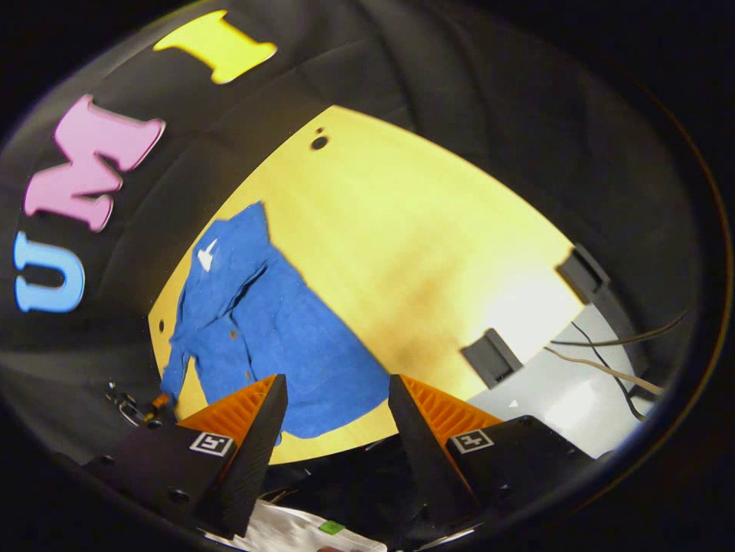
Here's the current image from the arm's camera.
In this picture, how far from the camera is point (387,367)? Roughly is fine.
33 cm.

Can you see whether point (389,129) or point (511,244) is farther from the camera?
Point (389,129).

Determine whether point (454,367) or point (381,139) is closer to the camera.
Point (454,367).

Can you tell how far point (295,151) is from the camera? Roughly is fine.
56 cm.

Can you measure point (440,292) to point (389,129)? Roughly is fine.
41 cm.

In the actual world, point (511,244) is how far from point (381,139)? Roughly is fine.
36 cm.

